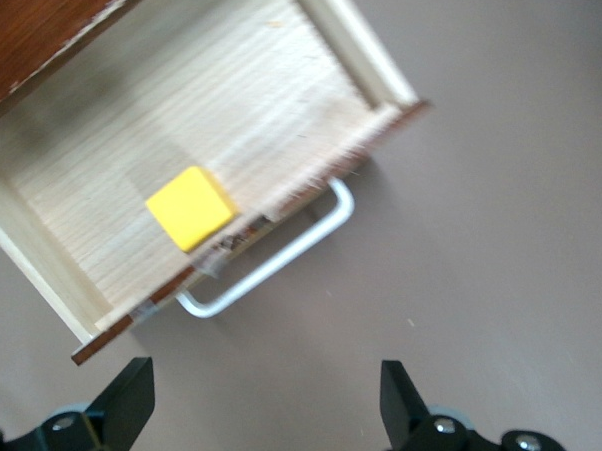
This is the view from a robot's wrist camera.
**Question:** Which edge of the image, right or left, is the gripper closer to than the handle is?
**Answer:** left

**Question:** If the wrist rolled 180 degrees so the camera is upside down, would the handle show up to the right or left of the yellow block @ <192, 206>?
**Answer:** left

